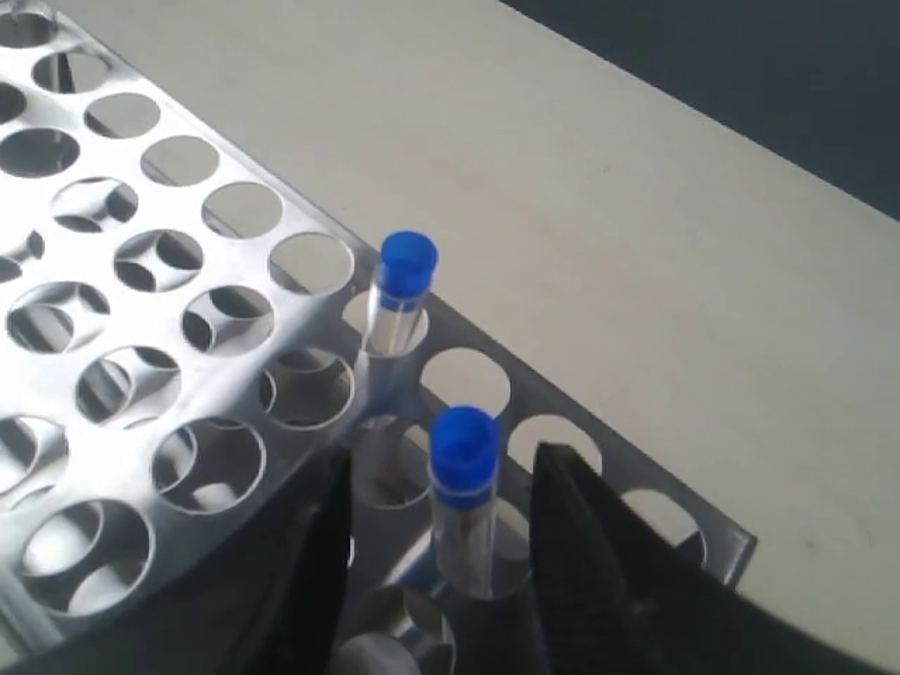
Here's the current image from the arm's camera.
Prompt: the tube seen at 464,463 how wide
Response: Roughly 1.1 cm.

